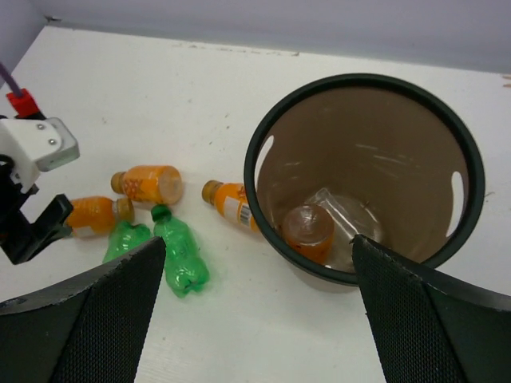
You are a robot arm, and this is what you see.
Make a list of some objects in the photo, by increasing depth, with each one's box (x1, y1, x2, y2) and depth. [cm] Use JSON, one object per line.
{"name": "brown plastic bin", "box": [244, 73, 485, 285], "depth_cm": 34.8}
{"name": "green plastic bottle", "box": [152, 205, 210, 298], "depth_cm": 44.0}
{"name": "orange plastic bottle", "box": [202, 180, 259, 232], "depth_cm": 46.7}
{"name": "clear plastic bottle", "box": [307, 188, 385, 273], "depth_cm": 47.6}
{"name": "orange plastic bottle", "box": [111, 165, 183, 204], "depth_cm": 48.4}
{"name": "orange plastic bottle", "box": [66, 196, 134, 237], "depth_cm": 49.2}

